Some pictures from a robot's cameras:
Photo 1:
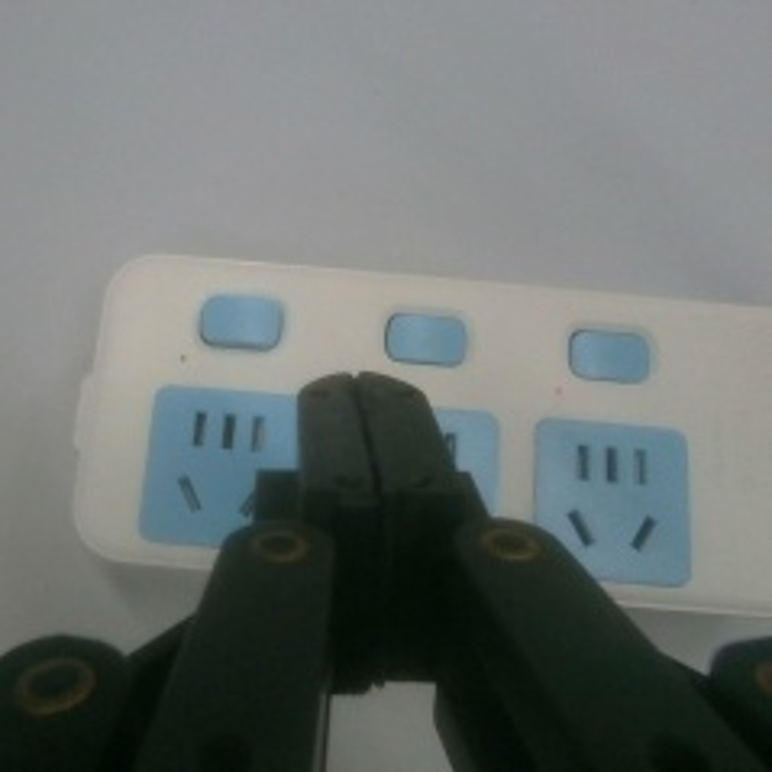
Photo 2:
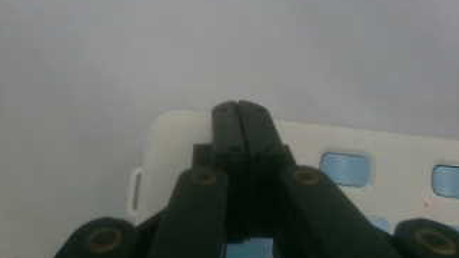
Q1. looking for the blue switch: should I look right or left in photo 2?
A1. Right.

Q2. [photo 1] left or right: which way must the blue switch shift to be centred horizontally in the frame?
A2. Right.

